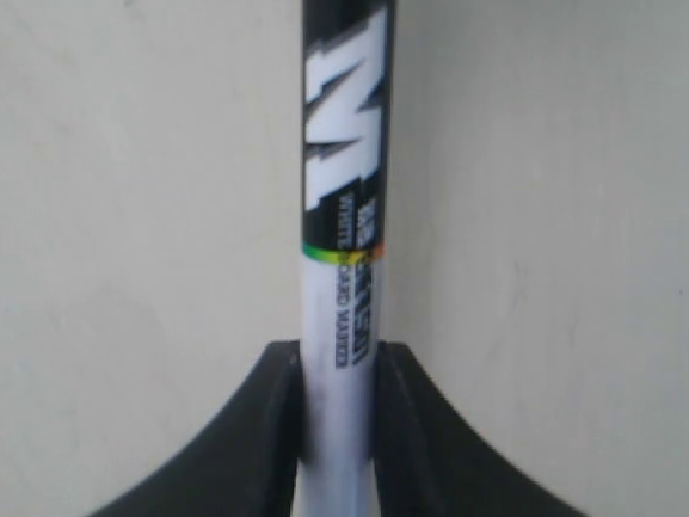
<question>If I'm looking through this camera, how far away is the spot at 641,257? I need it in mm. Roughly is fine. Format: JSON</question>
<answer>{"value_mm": 132}</answer>
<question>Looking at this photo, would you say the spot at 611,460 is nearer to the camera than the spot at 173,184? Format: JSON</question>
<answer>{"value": false}</answer>
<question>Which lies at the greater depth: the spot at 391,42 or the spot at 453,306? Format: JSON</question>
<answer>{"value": "spot at 453,306"}</answer>
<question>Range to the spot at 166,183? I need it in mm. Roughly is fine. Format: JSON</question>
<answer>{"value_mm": 133}</answer>
